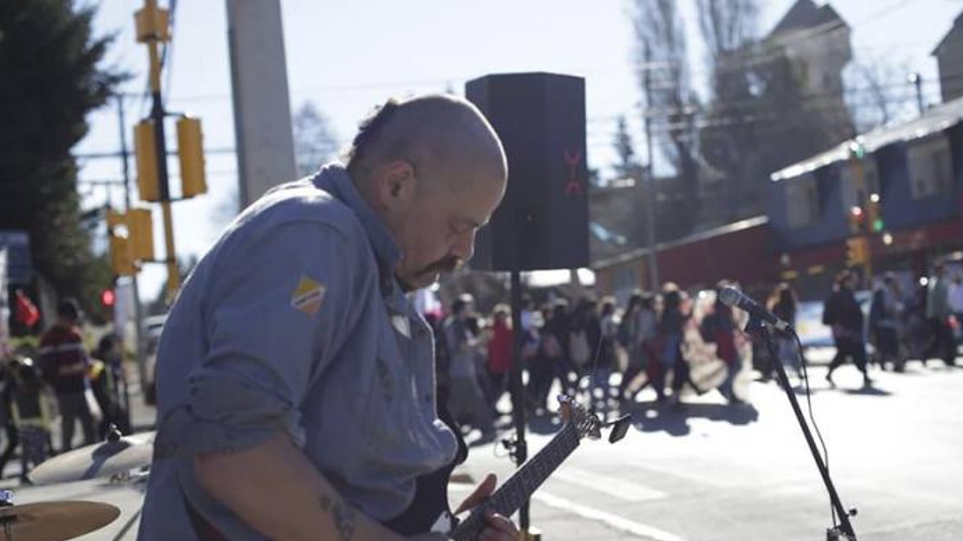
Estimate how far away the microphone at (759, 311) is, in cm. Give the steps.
Opposite edges: (718, 284), (790, 332)
Physical size across the view ≈ 25.1 cm
Apparent size = √((790 - 718)² + (332 - 284)²) = 87 px
Focal length ≈ 1380 px
Depth = focal length · physical size / apparent size = 1380 · 25.1 / 87 = 398.1 cm
